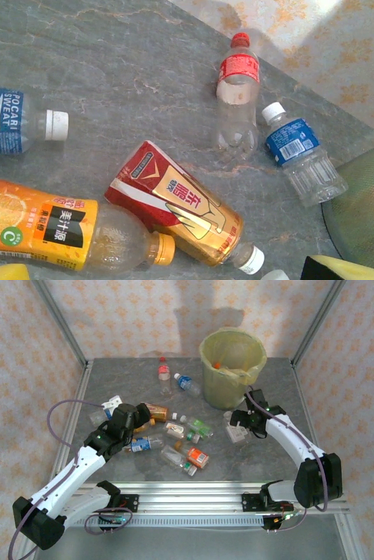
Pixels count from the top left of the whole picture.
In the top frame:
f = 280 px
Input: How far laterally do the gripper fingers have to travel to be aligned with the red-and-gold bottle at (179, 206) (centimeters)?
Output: right 1.4
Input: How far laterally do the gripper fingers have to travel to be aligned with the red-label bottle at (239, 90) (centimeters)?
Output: right 10.9
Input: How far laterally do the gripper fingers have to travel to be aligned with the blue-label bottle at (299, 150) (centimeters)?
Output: right 18.6
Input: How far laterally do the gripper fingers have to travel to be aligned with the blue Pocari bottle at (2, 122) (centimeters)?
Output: left 14.5
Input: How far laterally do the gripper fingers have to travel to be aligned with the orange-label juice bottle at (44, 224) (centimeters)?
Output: left 9.5
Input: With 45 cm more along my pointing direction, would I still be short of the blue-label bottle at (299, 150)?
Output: no
